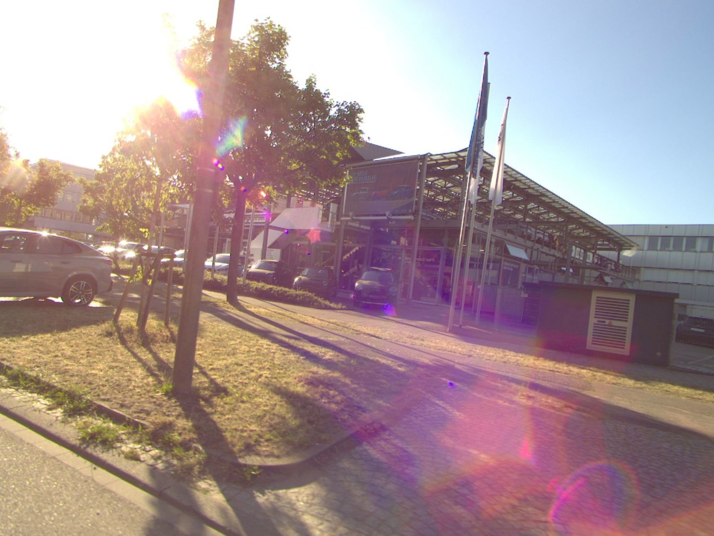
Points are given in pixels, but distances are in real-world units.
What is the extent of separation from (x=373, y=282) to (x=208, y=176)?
1474 cm

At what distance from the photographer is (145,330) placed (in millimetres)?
6937

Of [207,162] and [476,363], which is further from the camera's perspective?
[476,363]

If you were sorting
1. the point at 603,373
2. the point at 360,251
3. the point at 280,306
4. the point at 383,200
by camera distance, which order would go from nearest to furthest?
the point at 603,373 < the point at 280,306 < the point at 383,200 < the point at 360,251

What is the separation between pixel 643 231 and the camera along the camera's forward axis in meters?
55.5

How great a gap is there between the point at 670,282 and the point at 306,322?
56599 mm

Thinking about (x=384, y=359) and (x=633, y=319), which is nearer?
(x=384, y=359)

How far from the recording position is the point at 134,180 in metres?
7.23

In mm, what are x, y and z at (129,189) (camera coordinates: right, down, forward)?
(-3969, -1311, 7473)

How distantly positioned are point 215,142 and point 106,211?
2059cm

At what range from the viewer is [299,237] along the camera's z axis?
2790cm

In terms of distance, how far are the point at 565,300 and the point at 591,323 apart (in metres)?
0.84

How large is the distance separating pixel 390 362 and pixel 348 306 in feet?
37.6

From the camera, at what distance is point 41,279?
349 inches

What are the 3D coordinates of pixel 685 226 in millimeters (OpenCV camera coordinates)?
(37460, -4478, 52871)

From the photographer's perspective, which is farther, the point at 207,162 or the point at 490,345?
the point at 490,345

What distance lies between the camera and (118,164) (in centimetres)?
684

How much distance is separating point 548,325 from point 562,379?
4.91 meters

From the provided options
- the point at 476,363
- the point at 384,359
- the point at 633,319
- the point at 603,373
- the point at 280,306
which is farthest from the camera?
the point at 280,306

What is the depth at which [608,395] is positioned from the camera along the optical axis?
23.5 feet

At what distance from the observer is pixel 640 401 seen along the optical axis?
7.10 meters

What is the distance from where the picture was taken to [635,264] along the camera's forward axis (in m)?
55.7

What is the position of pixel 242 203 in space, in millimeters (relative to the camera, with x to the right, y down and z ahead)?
(-3562, -1914, 13486)
